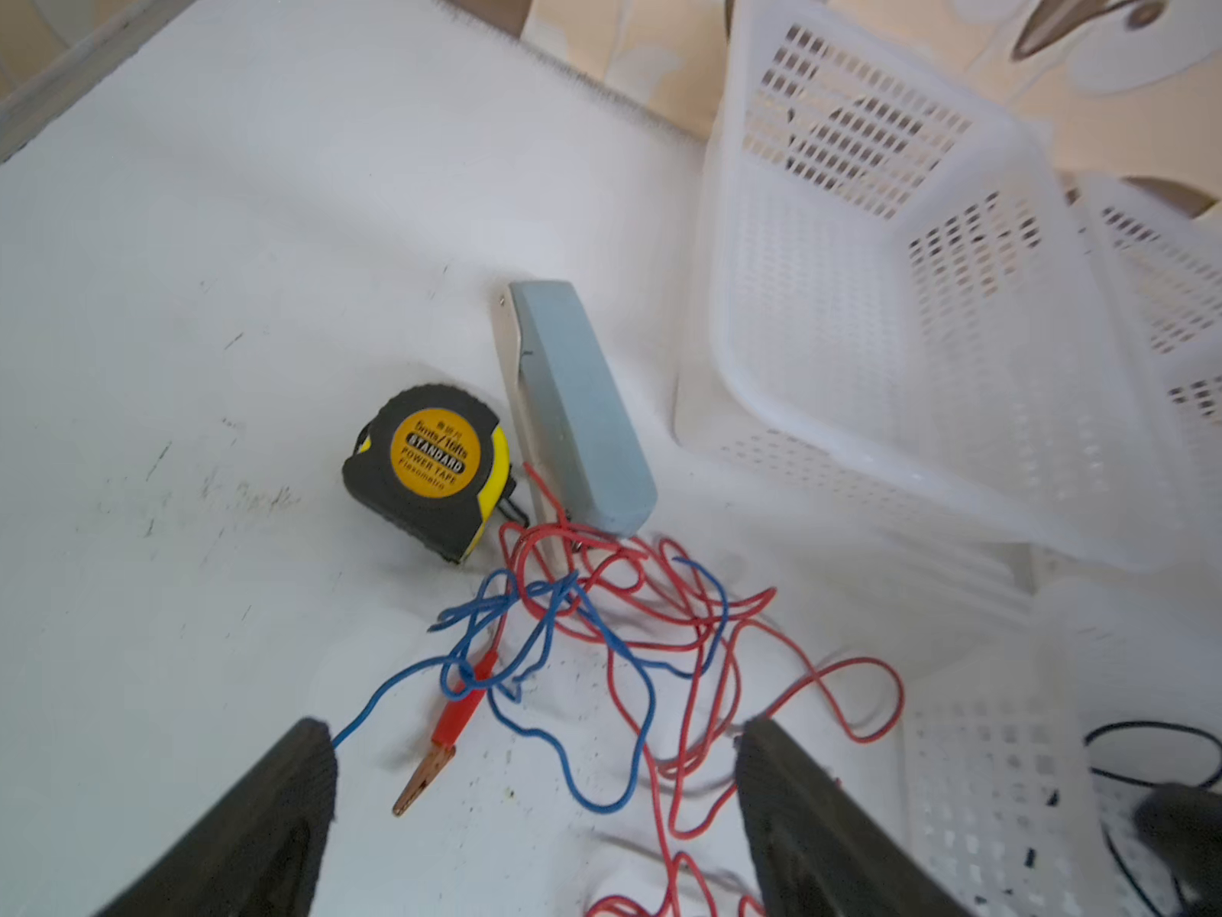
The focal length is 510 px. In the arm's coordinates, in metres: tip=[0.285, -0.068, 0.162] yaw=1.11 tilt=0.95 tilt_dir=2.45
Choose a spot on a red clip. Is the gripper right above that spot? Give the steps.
Red clip: pixel (465, 708)
Where the gripper would land: (426, 737)
Gap right in the picture ≈ 0.015 m
Gap up in the picture ≈ 0.010 m
Picture right, in the arm's axes = (cos(yaw), sin(yaw)) = (cos(1.11), sin(1.11)) = (0.445, 0.896)
Picture up, in the arm's axes = (-sin(yaw), cos(yaw)) = (-0.896, 0.445)
Move = gap right × picture right + gap up × picture up = 0.015 × (0.445, 0.896) + 0.010 × (-0.896, 0.445) = (-0.002, 0.018) m
New position = tip + move = (0.285, -0.068) + (-0.002, 0.018) = (0.283, -0.050) m
Distance to move = √((-0.002)² + 0.018²) = 0.018 m
Lined up (within 0.02 m)? 0.018 < 0.02, so yes
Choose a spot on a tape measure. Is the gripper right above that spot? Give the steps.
Tape measure: pixel (434, 456)
Where the gripper would land: (426, 737)
Gap right in the picture ≈ -0.010 m
Gap up in the picture ≈ 0.109 m
Picture right, in the arm's axes = (cos(yaw), sin(yaw)) = (cos(1.11), sin(1.11)) = (0.445, 0.896)
Picture up, in the arm's axes = (-sin(yaw), cos(yaw)) = (-0.896, 0.445)
Move = gap right × picture right + gap up × picture up = -0.010 × (0.445, 0.896) + 0.109 × (-0.896, 0.445) = (-0.102, 0.040) m
New position = tip + move = (0.285, -0.068) + (-0.102, 0.040) = (0.183, -0.028) m
Distance to move = √((-0.102)² + 0.040²) = 0.110 m
Lined up (within 0.02 m)? 0.110 ≥ 0.02, so no
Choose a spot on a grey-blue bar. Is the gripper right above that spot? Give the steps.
Grey-blue bar: pixel (576, 399)
Where the gripper would land: (426, 737)
Gap right in the picture ≈ 0.050 m
Gap up in the picture ≈ 0.133 m
Picture right, in the arm's axes = (cos(yaw), sin(yaw)) = (cos(1.11), sin(1.11)) = (0.445, 0.896)
Picture up, in the arm's axes = (-sin(yaw), cos(yaw)) = (-0.896, 0.445)
Move = gap right × picture right + gap up × picture up = 0.050 × (0.445, 0.896) + 0.133 × (-0.896, 0.445) = (-0.097, 0.104) m
New position = tip + move = (0.285, -0.068) + (-0.097, 0.104) = (0.188, 0.036) m
Distance to move = √((-0.097)² + 0.104²) = 0.142 m
Lined up (within 0.02 m)? 0.142 ≥ 0.02, so no
